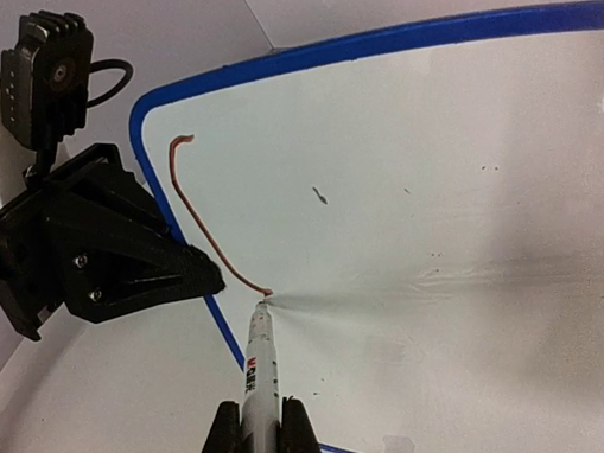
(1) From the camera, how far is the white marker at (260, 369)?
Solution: 0.111m.
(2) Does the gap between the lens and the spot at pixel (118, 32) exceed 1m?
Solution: No.
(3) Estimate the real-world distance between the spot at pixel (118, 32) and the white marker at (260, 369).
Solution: 0.535m.
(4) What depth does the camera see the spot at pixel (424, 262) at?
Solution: 0.120m.
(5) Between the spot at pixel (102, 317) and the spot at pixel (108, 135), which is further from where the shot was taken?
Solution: The spot at pixel (108, 135).
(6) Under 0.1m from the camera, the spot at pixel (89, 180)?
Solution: No.
